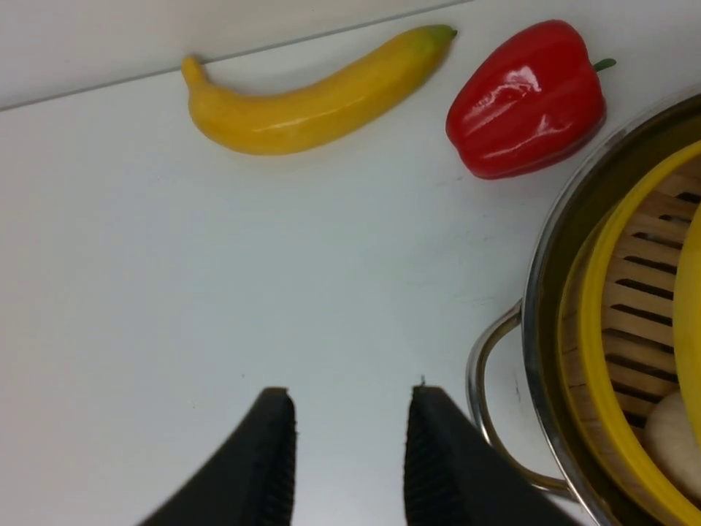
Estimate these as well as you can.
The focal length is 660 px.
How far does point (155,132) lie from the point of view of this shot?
468 mm
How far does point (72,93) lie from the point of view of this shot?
485 mm
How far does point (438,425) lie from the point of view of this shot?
98 mm
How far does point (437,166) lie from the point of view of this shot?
435 mm
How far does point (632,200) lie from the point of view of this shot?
332 mm
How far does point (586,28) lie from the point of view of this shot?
447 mm
